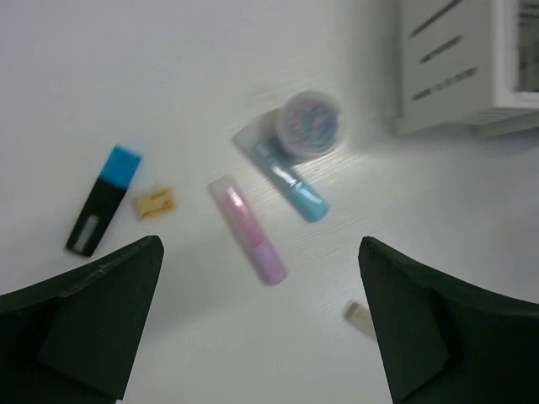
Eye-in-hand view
object width the blue-ended highlighter ... 0.026 metres.
required jaw opening for the pink stick at x=248, y=228 ... 0.027 metres.
real-world larger the beige eraser/the blue-ended highlighter ... The blue-ended highlighter.
the beige eraser width estimate ... 0.022 metres.
the pink stick at x=248, y=228 tip-to-tip length ... 0.118 metres.
straight-line distance the blue-ended highlighter at x=103, y=200 to the pink stick at x=248, y=228 ... 0.134 metres.
the beige eraser at x=155, y=203–the blue stick at x=290, y=181 distance ... 0.129 metres.
